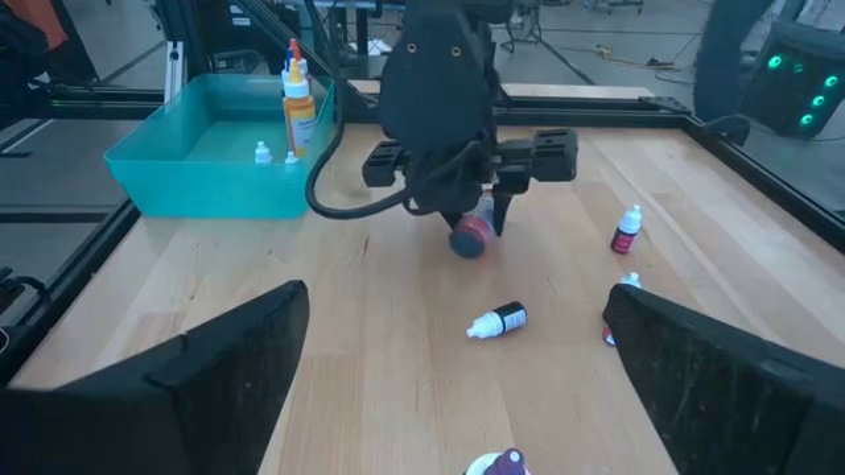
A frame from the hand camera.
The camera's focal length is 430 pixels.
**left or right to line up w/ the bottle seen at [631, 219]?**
right

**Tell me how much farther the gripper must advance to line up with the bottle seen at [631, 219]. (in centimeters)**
28.3 centimeters

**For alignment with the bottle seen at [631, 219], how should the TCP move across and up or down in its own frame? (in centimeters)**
18.8 centimeters to the right and 7.2 centimeters down

